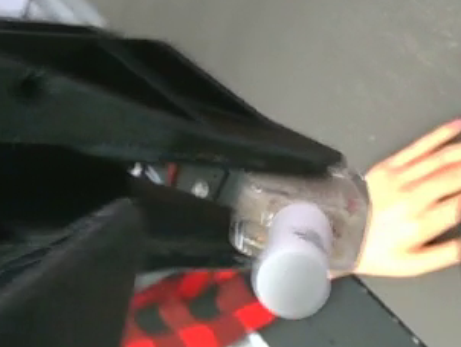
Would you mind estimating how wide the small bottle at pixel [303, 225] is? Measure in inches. About 1.3 in.
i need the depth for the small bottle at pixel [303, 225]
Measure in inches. The camera is 5.3 in from the small bottle at pixel [303, 225].
